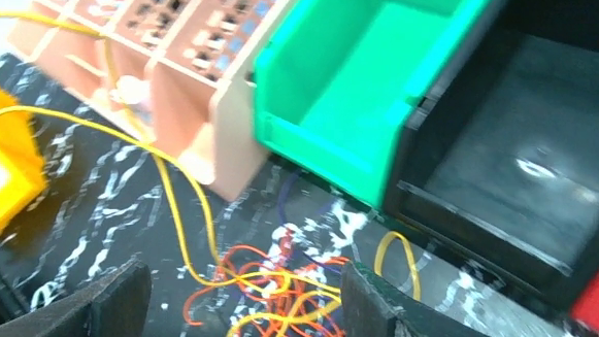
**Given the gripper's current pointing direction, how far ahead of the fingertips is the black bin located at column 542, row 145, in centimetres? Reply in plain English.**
13.9cm.

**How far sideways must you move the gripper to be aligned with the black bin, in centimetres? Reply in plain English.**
It's 19.2cm right.

